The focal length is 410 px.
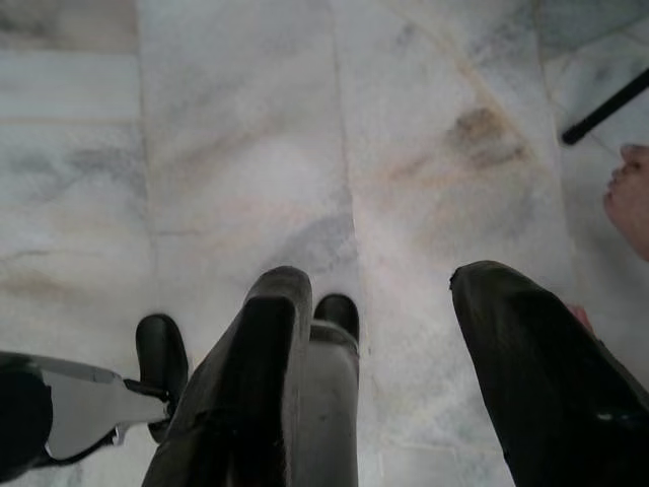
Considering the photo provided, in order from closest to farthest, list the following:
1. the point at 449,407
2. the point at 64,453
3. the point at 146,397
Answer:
the point at 64,453 → the point at 146,397 → the point at 449,407

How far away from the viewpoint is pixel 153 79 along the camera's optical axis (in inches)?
26.23

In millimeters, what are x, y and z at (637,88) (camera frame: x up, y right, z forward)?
(212, 445, 576)

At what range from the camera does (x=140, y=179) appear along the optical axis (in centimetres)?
65.9

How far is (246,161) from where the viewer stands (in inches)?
25.39

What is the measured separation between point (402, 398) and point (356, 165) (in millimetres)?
357

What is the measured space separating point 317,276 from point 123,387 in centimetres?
30.0

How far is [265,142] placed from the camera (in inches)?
25.37

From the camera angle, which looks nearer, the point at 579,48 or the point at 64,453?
the point at 64,453

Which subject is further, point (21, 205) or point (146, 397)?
point (21, 205)

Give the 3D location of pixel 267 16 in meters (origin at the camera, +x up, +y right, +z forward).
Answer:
(0.357, -0.090, 0.657)

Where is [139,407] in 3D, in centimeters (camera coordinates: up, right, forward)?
(-19.1, -20.8, 46.2)

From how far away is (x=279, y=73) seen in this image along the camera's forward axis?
2.130ft

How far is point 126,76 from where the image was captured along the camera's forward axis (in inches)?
26.42

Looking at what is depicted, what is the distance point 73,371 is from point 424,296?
0.451 metres

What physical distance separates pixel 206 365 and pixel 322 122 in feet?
1.997

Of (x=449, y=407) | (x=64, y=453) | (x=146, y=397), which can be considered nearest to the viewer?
(x=64, y=453)

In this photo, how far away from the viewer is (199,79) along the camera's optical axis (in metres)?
0.659

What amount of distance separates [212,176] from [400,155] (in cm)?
29.5

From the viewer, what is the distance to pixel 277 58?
0.651m

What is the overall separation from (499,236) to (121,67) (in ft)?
2.170

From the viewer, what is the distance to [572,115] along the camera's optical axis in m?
0.614
